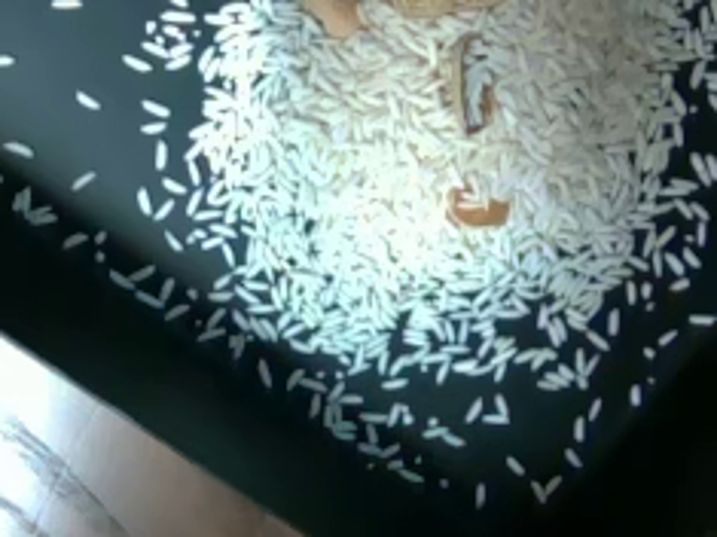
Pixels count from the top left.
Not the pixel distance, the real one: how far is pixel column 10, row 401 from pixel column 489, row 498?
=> 123 mm
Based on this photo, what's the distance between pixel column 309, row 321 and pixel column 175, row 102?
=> 61 mm
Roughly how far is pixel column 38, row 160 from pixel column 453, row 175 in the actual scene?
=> 95 mm
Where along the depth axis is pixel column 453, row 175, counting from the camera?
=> 230 mm
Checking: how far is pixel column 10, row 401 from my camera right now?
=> 238 mm
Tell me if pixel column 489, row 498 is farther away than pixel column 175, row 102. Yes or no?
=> Yes
